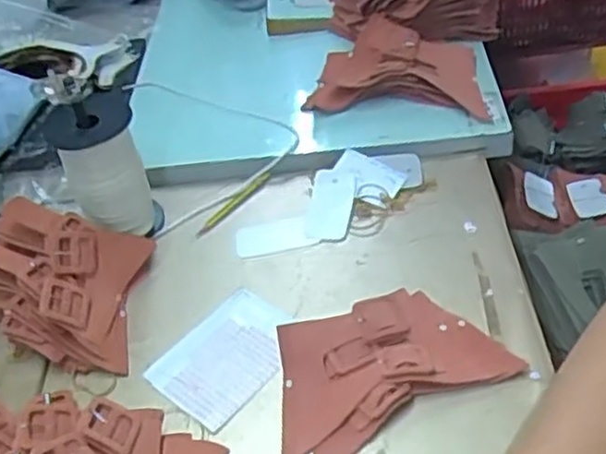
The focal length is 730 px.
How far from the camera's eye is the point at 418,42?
1029 millimetres

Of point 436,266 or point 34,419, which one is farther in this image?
point 436,266

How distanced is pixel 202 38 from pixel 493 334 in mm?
718

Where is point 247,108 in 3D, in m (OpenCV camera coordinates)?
(-0.081, -0.172, 1.060)

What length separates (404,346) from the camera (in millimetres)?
728

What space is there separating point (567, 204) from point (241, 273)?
55.3cm

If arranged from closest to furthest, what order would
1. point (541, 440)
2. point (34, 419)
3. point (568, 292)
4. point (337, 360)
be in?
point (541, 440) → point (34, 419) → point (337, 360) → point (568, 292)

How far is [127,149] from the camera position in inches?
31.29

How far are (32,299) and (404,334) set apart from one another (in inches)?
15.12

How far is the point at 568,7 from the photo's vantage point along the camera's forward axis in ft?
5.240

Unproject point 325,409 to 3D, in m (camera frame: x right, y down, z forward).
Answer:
(0.022, 0.175, 0.700)

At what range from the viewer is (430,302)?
773mm

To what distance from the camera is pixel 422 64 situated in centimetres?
101.7

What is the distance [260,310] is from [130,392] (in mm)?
160

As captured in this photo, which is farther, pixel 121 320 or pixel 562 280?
pixel 562 280

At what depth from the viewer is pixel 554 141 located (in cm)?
120.2

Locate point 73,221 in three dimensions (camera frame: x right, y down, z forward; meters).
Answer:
(-0.251, -0.006, 0.807)

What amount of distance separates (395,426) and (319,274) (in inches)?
8.41

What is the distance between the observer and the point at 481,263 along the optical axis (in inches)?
31.52

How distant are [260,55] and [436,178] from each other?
40.0 cm

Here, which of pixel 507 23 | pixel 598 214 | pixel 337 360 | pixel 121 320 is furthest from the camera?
pixel 507 23

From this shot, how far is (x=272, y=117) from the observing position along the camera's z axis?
1009 millimetres

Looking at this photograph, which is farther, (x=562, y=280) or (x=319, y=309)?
(x=562, y=280)
